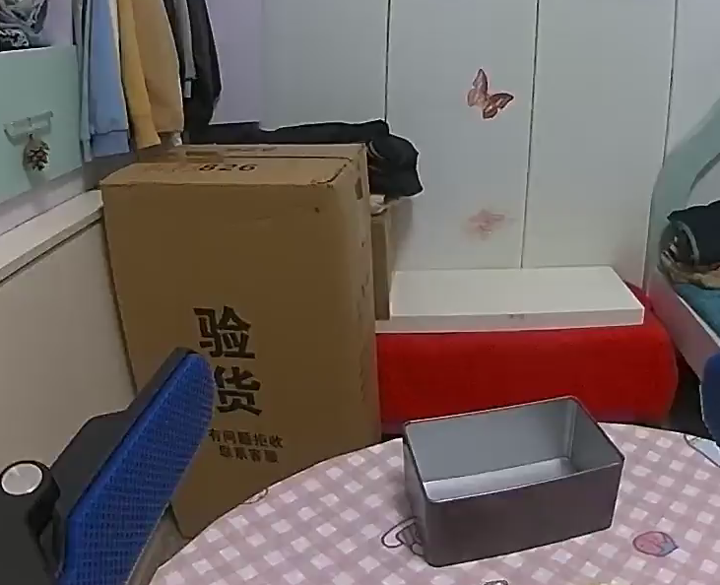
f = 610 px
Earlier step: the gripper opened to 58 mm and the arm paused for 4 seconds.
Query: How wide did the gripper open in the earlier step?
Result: The gripper opened to 58 mm.
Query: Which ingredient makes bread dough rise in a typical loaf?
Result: Yeast.
Query: Taking the grey metal box located at column 510, row 491 as the closer one, how much farther is the point at column 21, row 218? [millimetres] Answer in a sentence.
Result: The depth of the point at column 21, row 218 exceeds that of the grey metal box located at column 510, row 491 by 577 millimeters.
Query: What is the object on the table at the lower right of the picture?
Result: It is an open, empty rectangular metal box.
Query: Find the real distance, not the image one, between the point at column 300, row 445 and the grey metal box located at column 510, row 491. [millimetres] Reply in plain English.
Result: Straight-line distance, the point at column 300, row 445 to the grey metal box located at column 510, row 491: 826 millimeters.
Query: Looking at this photo, what's the depth of the cardboard carton located at column 243, row 299? [millimetres] Answer in a sentence.
Result: The distance from the camera to the cardboard carton located at column 243, row 299 is 1044 millimeters.
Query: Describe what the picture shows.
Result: A cluttered room with a checked tablecloth in front, an open metal container on it, a big cardboard box with Chinese writing, hanging clothes and white panels with a butterfly decoration behind.
Query: Out of the point at column 305, row 114 and the point at column 434, row 474, which is closer in? Answer in a sentence.
Result: In the comparison between the point at column 305, row 114 and the point at column 434, row 474, the closer to the camera is the point at column 434, row 474.
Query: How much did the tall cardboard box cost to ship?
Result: Can't tell from the photo.
